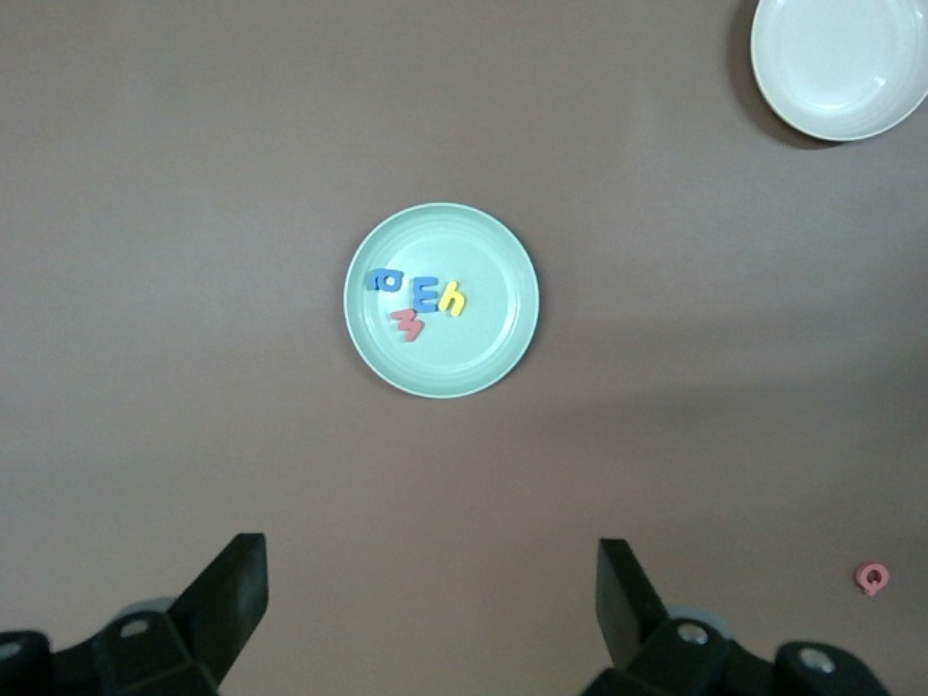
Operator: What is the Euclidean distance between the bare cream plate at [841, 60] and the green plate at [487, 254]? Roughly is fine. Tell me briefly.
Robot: Somewhere around 42 centimetres.
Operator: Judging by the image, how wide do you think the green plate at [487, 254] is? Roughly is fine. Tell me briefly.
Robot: Around 20 centimetres, I'd say.
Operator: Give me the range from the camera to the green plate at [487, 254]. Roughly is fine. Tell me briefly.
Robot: I'd say 59 centimetres.
